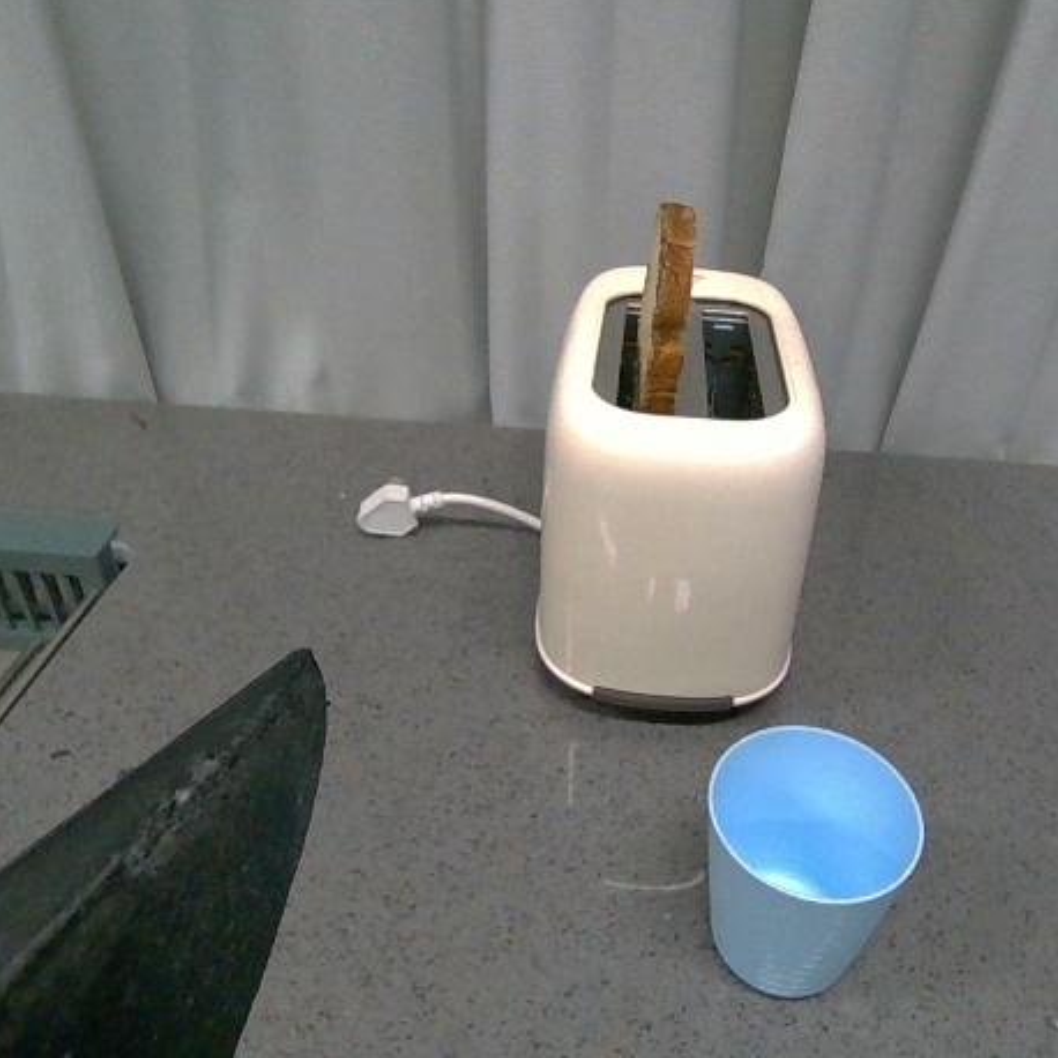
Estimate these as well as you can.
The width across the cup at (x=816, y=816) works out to 7 centimeters.
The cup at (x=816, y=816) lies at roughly 38 centimeters from the camera.
